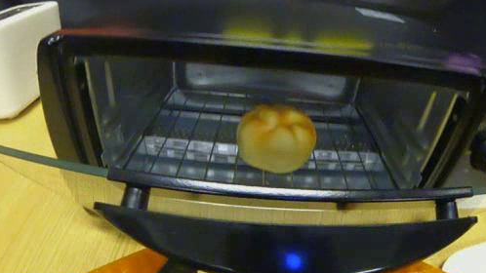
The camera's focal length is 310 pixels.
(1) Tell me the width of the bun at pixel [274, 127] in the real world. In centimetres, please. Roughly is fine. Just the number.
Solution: 6
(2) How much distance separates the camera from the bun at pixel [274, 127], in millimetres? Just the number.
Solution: 241
